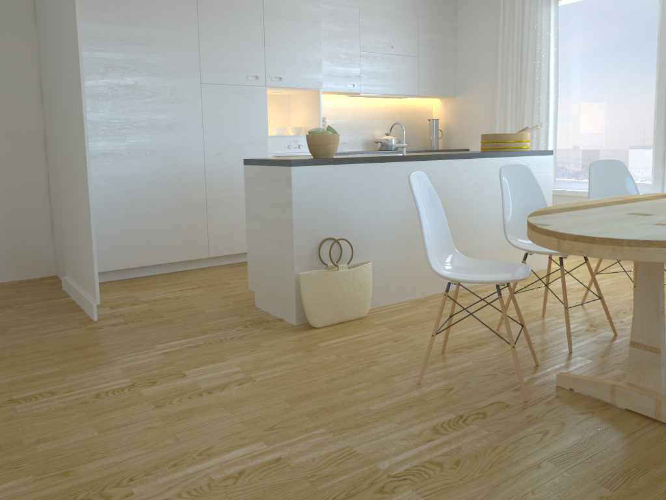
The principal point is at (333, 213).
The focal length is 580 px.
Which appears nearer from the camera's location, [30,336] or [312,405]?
[312,405]

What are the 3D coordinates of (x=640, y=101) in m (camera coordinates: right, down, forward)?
(2.70, -0.98, 5.06)

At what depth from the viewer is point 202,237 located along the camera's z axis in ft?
15.9

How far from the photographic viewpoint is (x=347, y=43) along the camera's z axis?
5758 millimetres

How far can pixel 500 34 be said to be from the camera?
6.02 meters

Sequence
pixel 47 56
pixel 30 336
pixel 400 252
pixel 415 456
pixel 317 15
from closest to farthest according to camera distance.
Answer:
pixel 415 456 → pixel 30 336 → pixel 400 252 → pixel 47 56 → pixel 317 15

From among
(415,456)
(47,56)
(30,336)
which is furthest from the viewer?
(47,56)

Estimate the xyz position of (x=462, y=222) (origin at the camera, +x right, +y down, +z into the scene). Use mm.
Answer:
(902, 65, 4021)

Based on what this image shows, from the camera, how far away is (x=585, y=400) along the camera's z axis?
2.28m

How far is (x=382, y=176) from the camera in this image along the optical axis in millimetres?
3579

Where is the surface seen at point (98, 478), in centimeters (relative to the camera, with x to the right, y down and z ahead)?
(-74, 83, 181)

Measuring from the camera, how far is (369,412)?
2217mm

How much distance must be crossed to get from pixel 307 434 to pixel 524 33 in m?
4.95

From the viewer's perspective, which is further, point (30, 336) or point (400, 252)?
point (400, 252)

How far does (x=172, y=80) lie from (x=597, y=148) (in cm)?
389

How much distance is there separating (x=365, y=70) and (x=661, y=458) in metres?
4.69

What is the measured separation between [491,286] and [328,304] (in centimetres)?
143

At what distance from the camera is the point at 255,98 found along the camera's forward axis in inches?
197

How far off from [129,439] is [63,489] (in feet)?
1.01

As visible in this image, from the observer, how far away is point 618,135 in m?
5.25

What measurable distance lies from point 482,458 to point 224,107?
3704 millimetres

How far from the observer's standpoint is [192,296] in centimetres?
401
